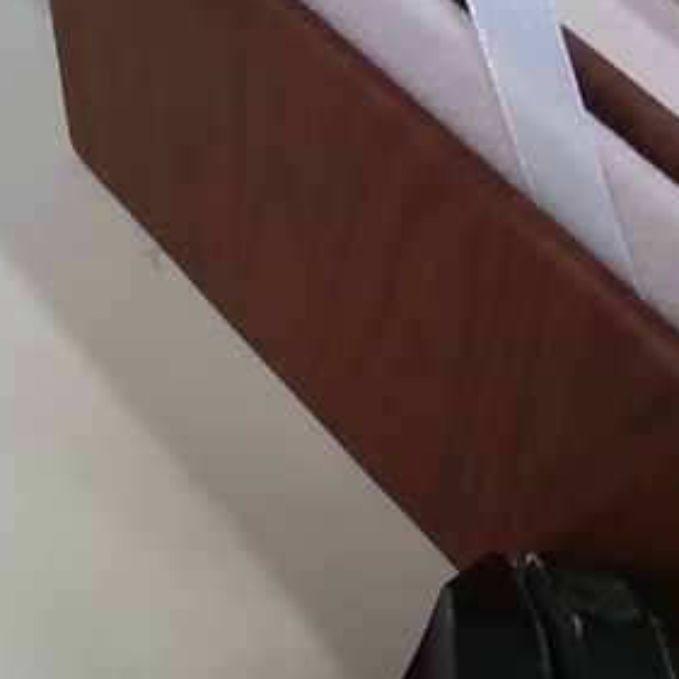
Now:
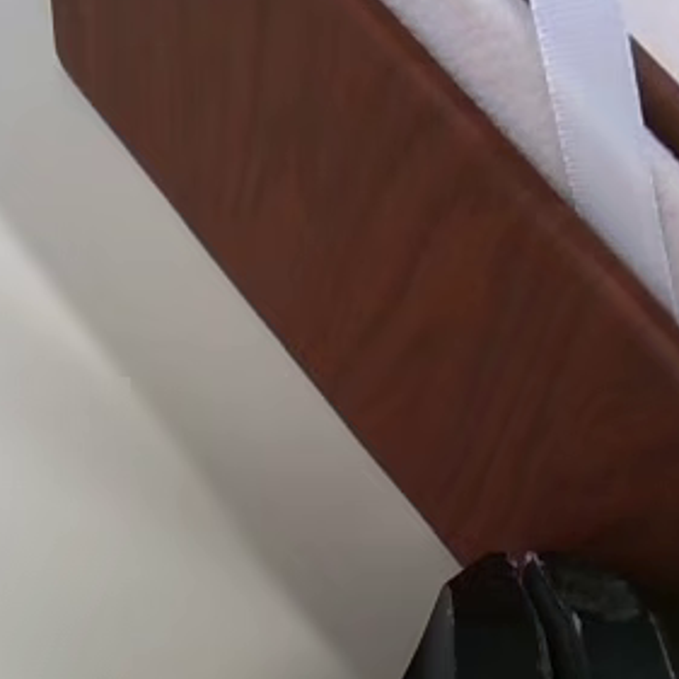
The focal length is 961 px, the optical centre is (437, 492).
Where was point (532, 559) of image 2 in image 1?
on the gripper
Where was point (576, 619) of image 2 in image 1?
on the gripper
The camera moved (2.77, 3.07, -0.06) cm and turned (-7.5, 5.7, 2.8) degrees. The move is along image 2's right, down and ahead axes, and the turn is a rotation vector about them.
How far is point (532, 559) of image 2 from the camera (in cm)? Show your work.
Same point in image 1: it moves with the camera, so can't triangulate
Depth ≈ 7.9 cm
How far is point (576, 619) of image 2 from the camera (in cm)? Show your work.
Same point in image 1: it moves with the camera, so can't triangulate
Depth ≈ 7.1 cm
